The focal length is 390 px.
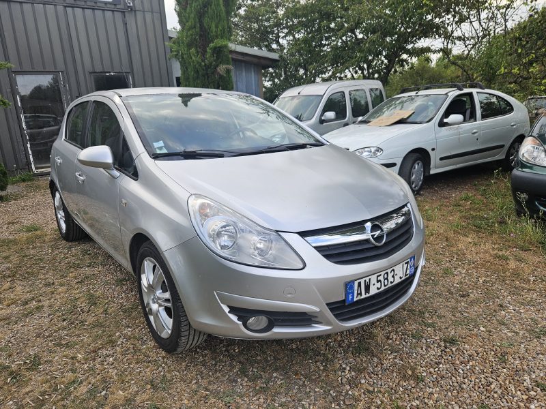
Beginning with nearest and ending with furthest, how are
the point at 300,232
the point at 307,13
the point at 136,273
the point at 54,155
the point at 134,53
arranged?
the point at 300,232 < the point at 136,273 < the point at 54,155 < the point at 134,53 < the point at 307,13

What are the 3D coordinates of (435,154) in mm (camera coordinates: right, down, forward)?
(2309, -715, 5570)

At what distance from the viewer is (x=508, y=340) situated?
7.74ft

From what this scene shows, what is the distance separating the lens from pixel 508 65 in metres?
7.47

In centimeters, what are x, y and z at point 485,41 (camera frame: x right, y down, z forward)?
(472, -363, 869)

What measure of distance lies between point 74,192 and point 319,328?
2.50 metres

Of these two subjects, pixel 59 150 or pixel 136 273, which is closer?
pixel 136 273

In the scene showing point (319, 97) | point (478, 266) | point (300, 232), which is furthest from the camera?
point (319, 97)

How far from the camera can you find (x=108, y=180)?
8.59 ft

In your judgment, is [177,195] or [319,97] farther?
[319,97]

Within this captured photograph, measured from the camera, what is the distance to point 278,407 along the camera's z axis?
6.30ft

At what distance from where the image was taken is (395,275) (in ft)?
6.93

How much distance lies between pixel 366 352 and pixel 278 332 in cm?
70

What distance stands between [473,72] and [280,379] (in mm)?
8966

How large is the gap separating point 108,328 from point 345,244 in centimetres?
173

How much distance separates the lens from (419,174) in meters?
5.53

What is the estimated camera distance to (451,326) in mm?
2521

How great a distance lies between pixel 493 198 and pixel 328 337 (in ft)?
12.3

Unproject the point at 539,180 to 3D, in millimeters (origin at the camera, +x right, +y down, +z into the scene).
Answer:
(2370, -215, 3477)

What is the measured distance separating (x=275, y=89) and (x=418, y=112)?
13661mm

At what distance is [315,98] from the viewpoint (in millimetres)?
7637

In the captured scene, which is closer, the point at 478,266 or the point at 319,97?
the point at 478,266

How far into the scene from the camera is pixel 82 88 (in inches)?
339
